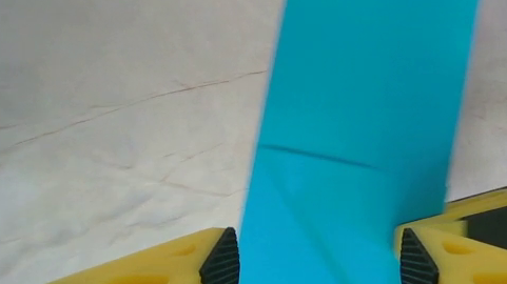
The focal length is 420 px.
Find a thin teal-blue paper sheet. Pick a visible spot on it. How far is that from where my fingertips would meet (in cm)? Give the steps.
Where the fingertips would meet: at (319, 249), depth ≈ 9.3 cm
Thin teal-blue paper sheet: at (365, 101), depth ≈ 20.0 cm
Forward = object depth - fingertip depth = 20.0 - 9.3 = 10.7 cm
Right of the fingertips ≈ 2.3 cm
Down from the fingertips ≈ -3.1 cm
Straight-line distance = √(forward² + right² + down²) = √(10.7² + 2.3² + (-3.1)²) = 11.4 cm
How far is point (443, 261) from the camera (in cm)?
7.1
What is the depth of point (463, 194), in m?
0.297
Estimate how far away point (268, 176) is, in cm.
19.5
